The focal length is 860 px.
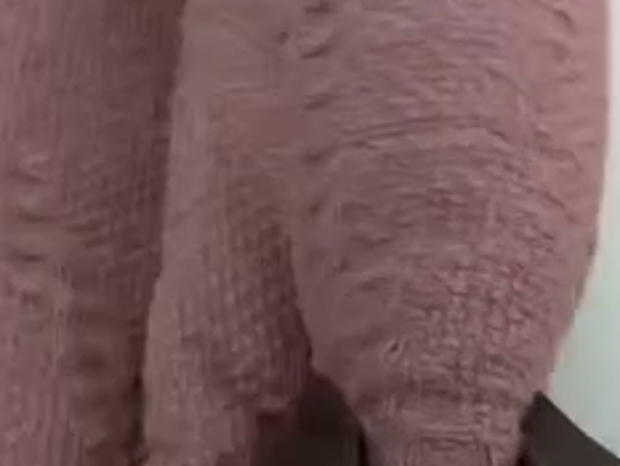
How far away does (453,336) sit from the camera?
0.09m

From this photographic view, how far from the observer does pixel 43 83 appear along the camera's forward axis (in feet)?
0.44

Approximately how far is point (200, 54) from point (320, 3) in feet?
0.07

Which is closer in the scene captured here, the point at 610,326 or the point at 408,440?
the point at 408,440

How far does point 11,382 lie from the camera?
0.12m

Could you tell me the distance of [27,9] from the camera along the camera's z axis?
13.7 cm

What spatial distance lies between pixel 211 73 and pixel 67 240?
0.105ft

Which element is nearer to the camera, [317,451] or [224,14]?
[317,451]

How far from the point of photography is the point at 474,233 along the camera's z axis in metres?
0.09

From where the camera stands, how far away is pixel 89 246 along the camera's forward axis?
12.5 centimetres

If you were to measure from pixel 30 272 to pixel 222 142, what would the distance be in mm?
34

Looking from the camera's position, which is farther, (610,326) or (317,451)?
(610,326)

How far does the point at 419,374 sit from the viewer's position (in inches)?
3.44

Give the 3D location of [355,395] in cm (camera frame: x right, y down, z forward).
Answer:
(0.5, 1.7, 9.1)

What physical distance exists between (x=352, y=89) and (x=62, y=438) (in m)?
0.06

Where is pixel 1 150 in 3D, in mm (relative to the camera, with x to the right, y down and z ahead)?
(-45, -12, 129)

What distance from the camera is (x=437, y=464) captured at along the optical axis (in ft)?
0.27

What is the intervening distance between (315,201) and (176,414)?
0.103 ft

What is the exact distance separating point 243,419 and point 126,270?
0.108ft

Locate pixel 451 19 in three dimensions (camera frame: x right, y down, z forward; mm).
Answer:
(16, -25, 101)

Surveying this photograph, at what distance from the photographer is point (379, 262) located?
0.311ft
